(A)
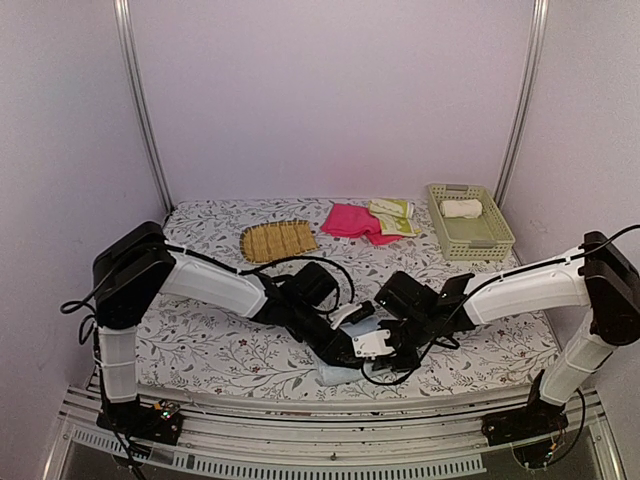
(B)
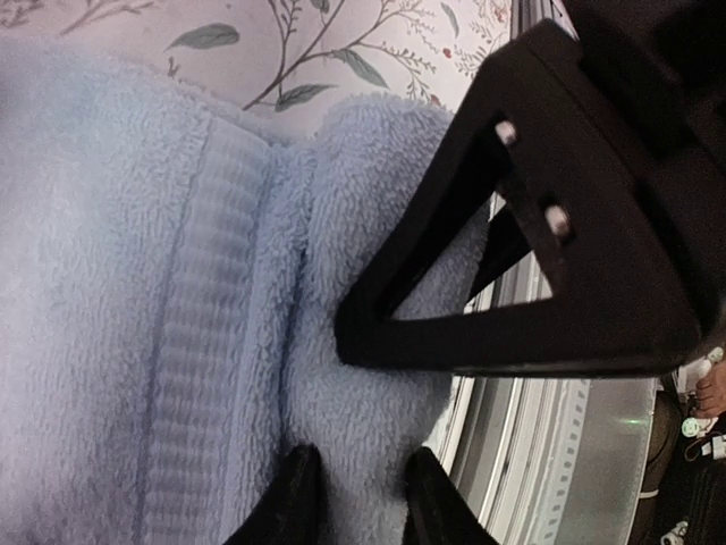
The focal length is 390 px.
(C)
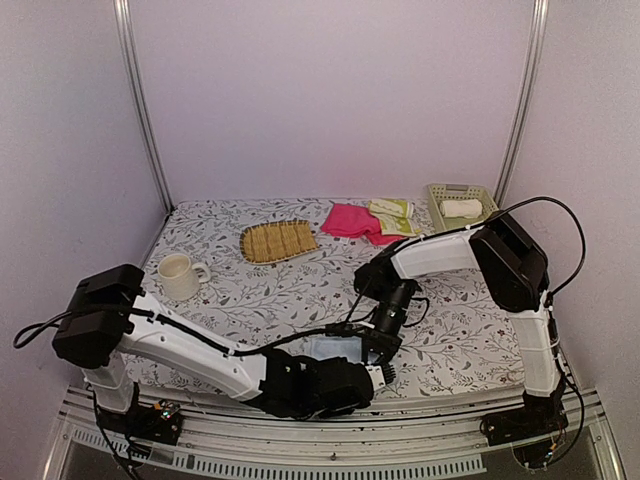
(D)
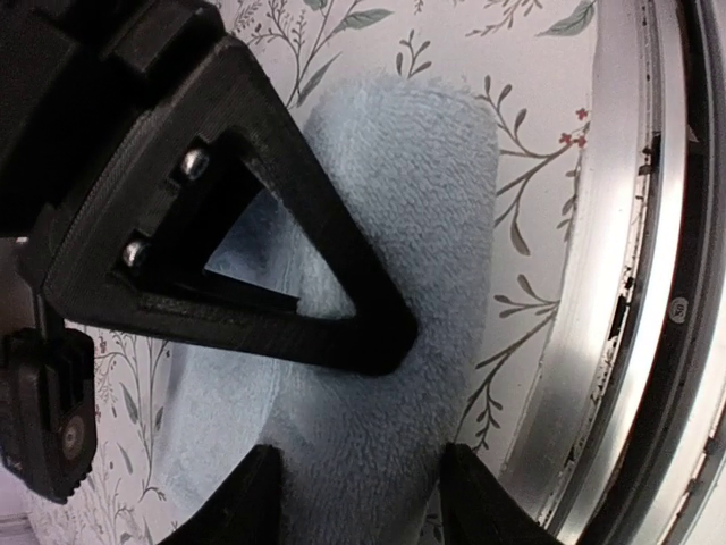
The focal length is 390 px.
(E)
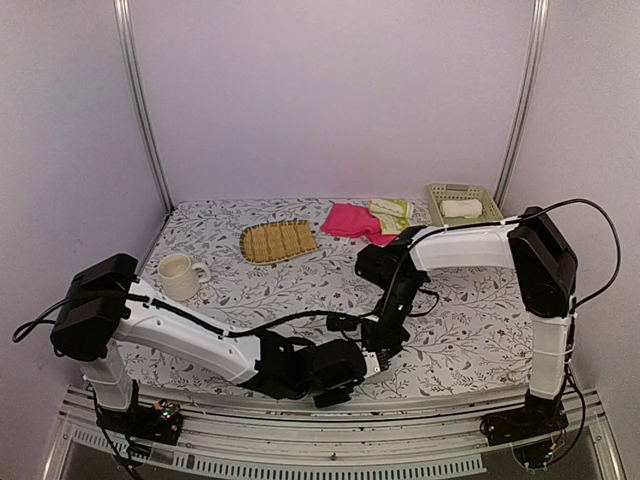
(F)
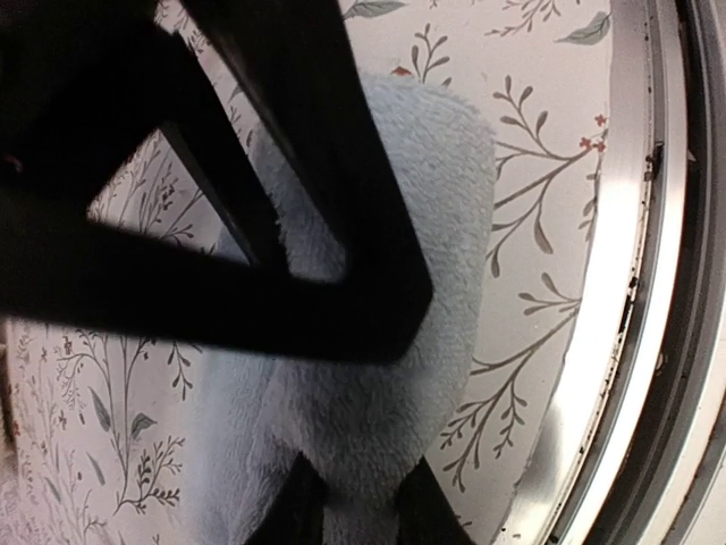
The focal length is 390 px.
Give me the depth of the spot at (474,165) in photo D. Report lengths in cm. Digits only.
12
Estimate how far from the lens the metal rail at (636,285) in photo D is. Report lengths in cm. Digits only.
10
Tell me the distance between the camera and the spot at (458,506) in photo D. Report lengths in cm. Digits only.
8
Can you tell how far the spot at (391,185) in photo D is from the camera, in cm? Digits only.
13
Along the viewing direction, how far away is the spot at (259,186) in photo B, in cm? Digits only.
10
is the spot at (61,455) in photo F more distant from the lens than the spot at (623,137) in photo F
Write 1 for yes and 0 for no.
1
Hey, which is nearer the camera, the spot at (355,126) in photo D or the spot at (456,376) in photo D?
spot at (456,376) in photo D
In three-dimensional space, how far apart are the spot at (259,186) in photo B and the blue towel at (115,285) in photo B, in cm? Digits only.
4
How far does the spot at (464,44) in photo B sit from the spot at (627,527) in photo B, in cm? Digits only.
67
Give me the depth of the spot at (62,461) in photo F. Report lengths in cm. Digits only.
20
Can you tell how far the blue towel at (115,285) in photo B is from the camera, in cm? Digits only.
8
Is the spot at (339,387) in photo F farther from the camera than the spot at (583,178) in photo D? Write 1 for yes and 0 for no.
0
